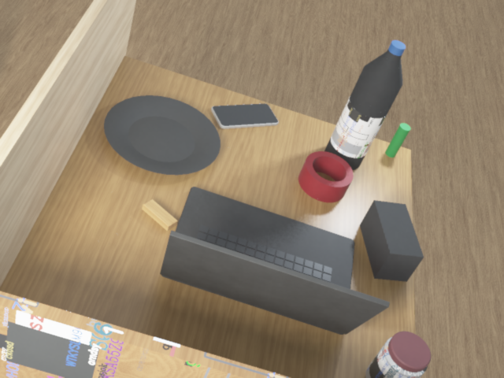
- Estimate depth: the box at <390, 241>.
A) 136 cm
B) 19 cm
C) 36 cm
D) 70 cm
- A
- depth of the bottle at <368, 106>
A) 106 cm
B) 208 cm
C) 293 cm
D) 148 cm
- D
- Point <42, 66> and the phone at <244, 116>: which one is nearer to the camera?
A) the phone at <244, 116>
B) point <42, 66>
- A
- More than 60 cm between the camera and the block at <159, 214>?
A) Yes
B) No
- A
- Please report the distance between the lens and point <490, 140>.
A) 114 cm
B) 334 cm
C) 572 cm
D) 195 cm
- B
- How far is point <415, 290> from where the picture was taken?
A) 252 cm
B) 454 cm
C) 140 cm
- A
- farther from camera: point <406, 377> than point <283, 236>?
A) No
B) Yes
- A
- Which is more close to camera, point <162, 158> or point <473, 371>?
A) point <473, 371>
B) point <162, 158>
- B
